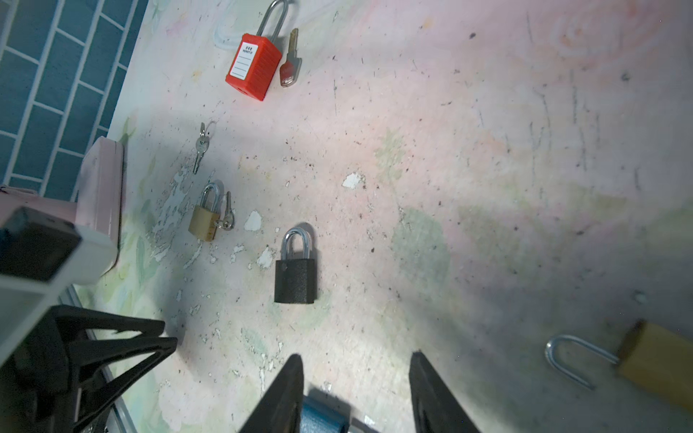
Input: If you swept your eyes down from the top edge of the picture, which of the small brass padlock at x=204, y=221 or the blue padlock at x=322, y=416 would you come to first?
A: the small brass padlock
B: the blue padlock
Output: A: the small brass padlock
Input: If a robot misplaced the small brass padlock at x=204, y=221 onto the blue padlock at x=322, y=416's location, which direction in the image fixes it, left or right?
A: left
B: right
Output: A: left
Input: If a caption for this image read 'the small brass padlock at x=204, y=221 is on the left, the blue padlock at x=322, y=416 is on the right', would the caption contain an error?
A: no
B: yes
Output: A: no
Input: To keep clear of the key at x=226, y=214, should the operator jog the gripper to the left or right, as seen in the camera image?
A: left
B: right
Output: B: right
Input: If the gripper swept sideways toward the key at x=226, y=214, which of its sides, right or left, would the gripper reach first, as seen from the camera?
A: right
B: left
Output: A: right
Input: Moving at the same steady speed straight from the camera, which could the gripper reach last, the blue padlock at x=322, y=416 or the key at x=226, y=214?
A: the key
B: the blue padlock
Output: A: the key
